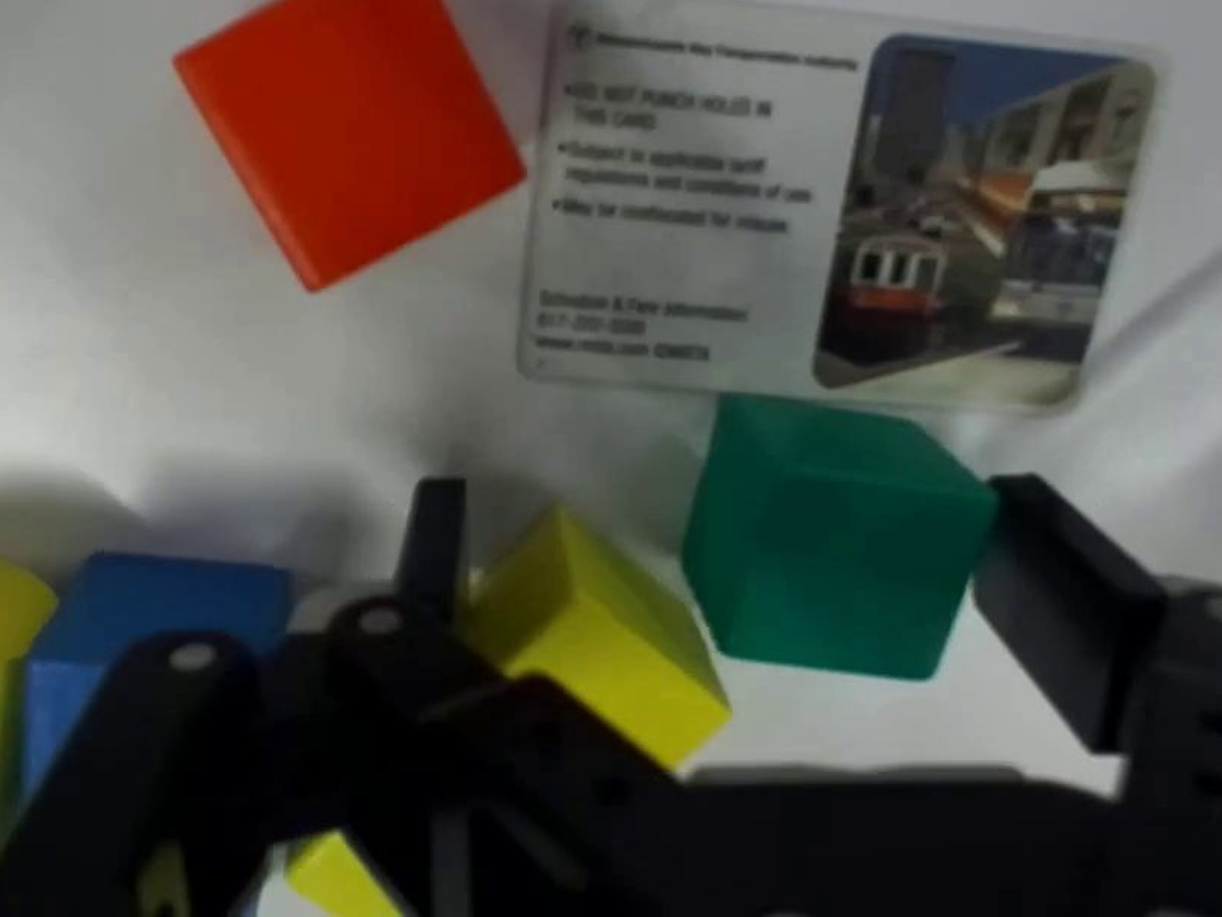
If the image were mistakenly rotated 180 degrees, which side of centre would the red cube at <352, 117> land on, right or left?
right
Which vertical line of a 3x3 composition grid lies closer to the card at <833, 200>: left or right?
right
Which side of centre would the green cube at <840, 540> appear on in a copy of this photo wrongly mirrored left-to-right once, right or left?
left
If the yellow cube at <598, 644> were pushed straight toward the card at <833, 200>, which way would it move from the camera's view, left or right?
right
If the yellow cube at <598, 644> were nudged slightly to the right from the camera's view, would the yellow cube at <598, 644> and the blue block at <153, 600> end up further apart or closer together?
further apart
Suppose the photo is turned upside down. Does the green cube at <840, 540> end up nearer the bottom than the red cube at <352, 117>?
no
